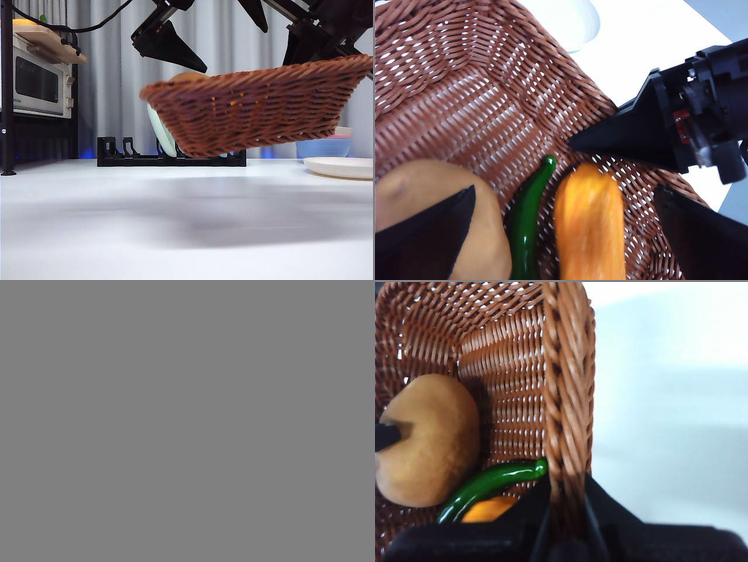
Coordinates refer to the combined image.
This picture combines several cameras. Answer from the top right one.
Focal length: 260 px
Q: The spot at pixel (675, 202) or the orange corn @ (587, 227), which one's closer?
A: spot at pixel (675, 202)
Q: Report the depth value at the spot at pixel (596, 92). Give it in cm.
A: 22.4
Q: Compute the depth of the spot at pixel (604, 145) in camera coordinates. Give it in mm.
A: 220
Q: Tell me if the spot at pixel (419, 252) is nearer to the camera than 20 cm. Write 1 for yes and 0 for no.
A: 1
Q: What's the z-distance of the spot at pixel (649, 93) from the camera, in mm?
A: 181
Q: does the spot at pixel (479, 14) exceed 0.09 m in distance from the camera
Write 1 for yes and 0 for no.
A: 1
